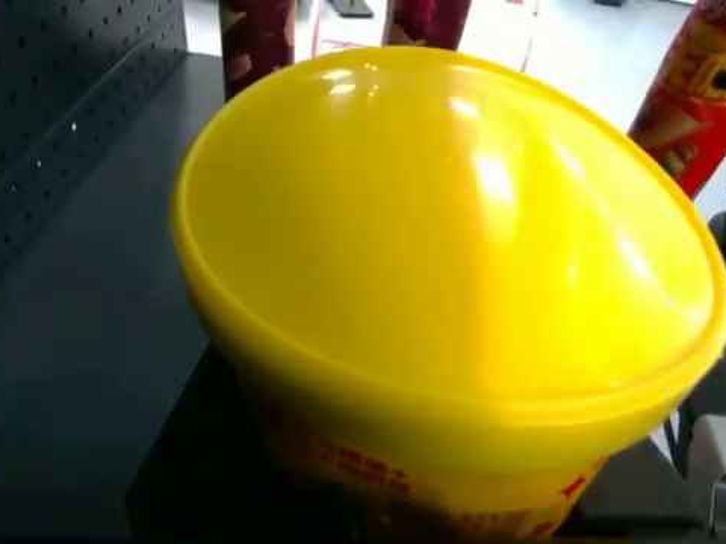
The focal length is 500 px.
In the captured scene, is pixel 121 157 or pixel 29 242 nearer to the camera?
pixel 29 242

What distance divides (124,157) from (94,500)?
29.7 centimetres

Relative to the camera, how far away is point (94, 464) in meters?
0.241

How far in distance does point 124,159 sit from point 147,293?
166 millimetres

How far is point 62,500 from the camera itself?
0.228 meters

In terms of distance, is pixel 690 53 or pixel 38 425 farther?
pixel 690 53

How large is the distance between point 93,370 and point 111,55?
0.299 metres

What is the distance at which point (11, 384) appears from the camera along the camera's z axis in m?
0.265

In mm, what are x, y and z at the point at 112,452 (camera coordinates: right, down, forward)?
(-129, 93, 246)

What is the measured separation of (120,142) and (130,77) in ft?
0.224

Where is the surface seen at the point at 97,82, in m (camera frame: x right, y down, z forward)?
(-0.226, -0.161, 0.411)

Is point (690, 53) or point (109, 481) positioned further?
point (690, 53)

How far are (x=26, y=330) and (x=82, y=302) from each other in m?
0.035

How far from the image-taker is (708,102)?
1.080ft

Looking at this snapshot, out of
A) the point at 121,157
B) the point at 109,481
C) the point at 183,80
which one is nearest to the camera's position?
the point at 109,481

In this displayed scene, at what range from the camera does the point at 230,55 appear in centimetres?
42.1

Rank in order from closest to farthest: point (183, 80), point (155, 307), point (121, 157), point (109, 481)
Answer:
point (109, 481)
point (155, 307)
point (121, 157)
point (183, 80)

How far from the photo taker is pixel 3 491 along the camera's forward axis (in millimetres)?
227

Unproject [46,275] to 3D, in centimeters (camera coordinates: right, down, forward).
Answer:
(-21.4, 0.3, 32.3)

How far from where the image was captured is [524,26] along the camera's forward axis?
37.69 inches

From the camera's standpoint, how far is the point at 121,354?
0.940 ft

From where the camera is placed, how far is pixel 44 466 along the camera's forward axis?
0.238m

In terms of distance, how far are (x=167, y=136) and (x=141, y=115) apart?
5.0 centimetres
